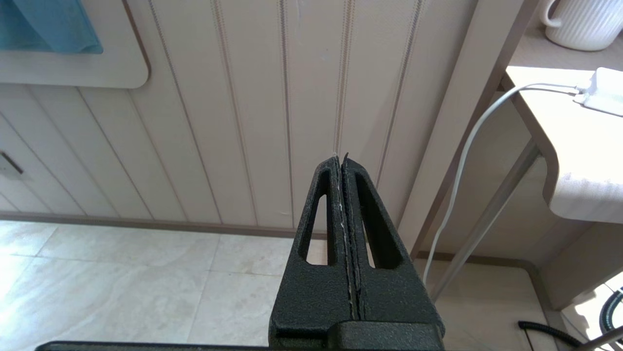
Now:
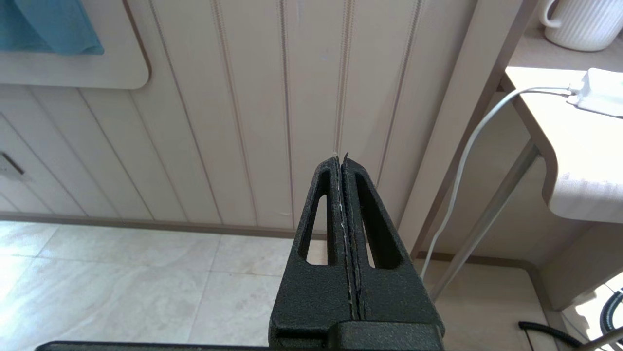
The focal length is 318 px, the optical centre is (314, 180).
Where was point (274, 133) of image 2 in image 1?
[274, 132]
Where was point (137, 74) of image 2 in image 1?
[137, 74]
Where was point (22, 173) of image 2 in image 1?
[21, 173]
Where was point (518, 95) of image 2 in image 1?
[517, 93]
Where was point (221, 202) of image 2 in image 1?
[221, 202]
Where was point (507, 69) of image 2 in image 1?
[508, 68]
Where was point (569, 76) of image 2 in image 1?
[572, 75]
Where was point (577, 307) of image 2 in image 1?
[577, 306]
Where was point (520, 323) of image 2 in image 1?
[519, 323]
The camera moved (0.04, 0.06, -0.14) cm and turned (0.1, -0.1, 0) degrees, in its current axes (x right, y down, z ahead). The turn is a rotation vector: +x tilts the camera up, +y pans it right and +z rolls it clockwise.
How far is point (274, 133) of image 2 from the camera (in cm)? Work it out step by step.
Same point in image 1: (274, 132)
Lens distortion: small
Without the rotation = (274, 132) rotated by (-0.1, 0.1, 0) degrees = (275, 133)
Parallax in x = 275 - 274 = 1 px, too small to triangulate
Depth ≈ 75.6 cm
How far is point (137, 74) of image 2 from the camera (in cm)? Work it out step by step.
Same point in image 1: (137, 74)
Lens distortion: small
Without the rotation = (137, 74) rotated by (-0.1, 0.1, 0) degrees = (138, 75)
Parallax in x = 138 - 137 = 1 px, too small to triangulate
Depth ≈ 64.4 cm
